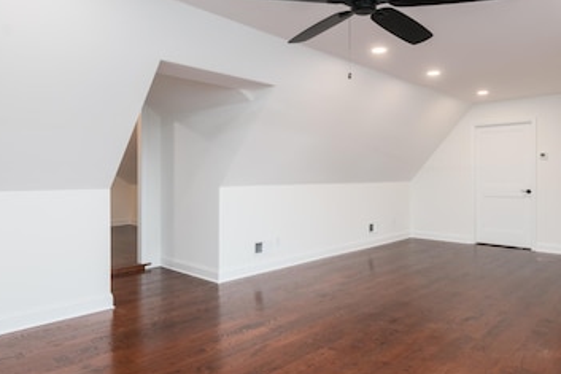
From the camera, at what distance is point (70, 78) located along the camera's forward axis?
3.13 metres

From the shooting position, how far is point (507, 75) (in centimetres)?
485

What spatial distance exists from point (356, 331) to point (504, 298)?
1661 millimetres

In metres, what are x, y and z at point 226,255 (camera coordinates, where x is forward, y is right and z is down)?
(4.81, -0.55, 0.73)

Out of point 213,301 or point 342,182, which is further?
point 342,182

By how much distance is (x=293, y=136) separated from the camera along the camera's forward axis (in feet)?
15.9

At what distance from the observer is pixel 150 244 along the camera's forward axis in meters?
5.59

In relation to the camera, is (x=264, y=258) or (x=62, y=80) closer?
(x=62, y=80)

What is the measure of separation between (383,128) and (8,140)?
414 centimetres

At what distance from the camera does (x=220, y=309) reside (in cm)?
387

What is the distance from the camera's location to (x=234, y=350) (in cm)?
297

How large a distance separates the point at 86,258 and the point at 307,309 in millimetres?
1895

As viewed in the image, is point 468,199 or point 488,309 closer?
point 488,309

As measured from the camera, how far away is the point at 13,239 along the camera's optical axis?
11.5 feet

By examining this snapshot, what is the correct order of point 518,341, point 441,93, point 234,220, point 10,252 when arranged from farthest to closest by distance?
point 441,93, point 234,220, point 10,252, point 518,341

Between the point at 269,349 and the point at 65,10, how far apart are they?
253 cm

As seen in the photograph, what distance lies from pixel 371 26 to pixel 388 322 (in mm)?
2378

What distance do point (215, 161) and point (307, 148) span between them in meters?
1.10

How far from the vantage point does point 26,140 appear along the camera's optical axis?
10.8ft

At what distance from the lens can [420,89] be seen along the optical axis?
557 centimetres

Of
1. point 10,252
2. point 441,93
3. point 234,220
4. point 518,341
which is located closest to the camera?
point 518,341

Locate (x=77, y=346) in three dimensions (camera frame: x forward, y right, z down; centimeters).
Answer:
(317, -135, 107)

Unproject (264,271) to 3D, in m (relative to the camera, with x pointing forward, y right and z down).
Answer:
(5.12, -0.15, 0.97)
